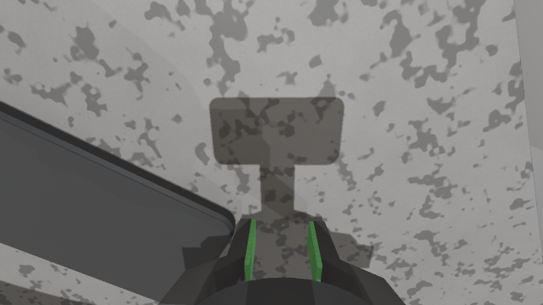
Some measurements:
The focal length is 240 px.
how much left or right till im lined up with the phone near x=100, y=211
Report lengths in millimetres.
left by 81 mm
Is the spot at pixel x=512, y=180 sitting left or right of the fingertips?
right
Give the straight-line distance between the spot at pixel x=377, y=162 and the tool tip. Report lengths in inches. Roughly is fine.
about 2 in
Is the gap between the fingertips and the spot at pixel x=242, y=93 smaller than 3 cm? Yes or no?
no
